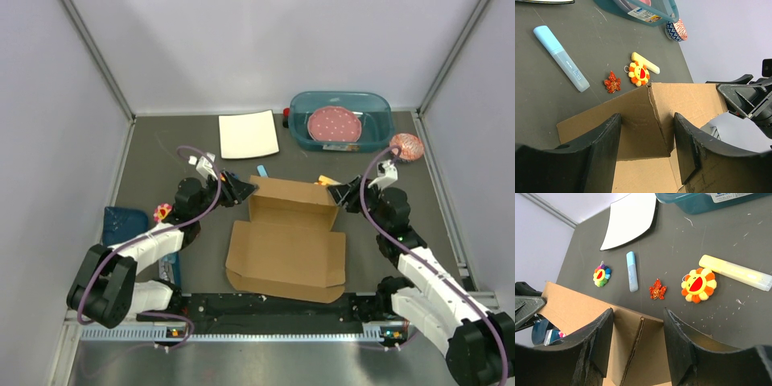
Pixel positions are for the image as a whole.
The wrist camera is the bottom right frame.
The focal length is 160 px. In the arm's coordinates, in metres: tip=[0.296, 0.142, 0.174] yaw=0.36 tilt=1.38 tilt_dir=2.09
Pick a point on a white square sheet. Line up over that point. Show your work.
White square sheet: pixel (631, 219)
Where the gripper would land: (639, 312)
Gap right in the picture: about -0.149 m
Gap up in the picture: about 0.366 m
Picture right, in the arm's axes = (cos(yaw), sin(yaw)) = (cos(0.36), sin(0.36)) = (0.936, 0.352)
Picture up, in the arm's axes = (-sin(yaw), cos(yaw)) = (-0.352, 0.936)
Move = gap right * picture right + gap up * picture up = -0.149 * (0.936, 0.352) + 0.366 * (-0.352, 0.936) = (-0.268, 0.290) m
Target = tip + move = (0.296, 0.142) + (-0.268, 0.290) = (0.028, 0.432) m
Distance to move = sqrt((-0.268)^2 + 0.290^2) = 0.395 m
Lined up already (within 0.02 m)? 0.395 >= 0.02, so no
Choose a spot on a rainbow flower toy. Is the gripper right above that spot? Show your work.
Rainbow flower toy: pixel (601, 275)
Where the gripper would land: (639, 312)
Gap right in the picture: about -0.270 m
Gap up in the picture: about 0.209 m
Picture right, in the arm's axes = (cos(yaw), sin(yaw)) = (cos(0.36), sin(0.36)) = (0.936, 0.352)
Picture up, in the arm's axes = (-sin(yaw), cos(yaw)) = (-0.352, 0.936)
Move = gap right * picture right + gap up * picture up = -0.270 * (0.936, 0.352) + 0.209 * (-0.352, 0.936) = (-0.326, 0.101) m
Target = tip + move = (0.296, 0.142) + (-0.326, 0.101) = (-0.030, 0.243) m
Distance to move = sqrt((-0.326)^2 + 0.101^2) = 0.341 m
Lined up (within 0.02 m)? 0.341 >= 0.02, so no
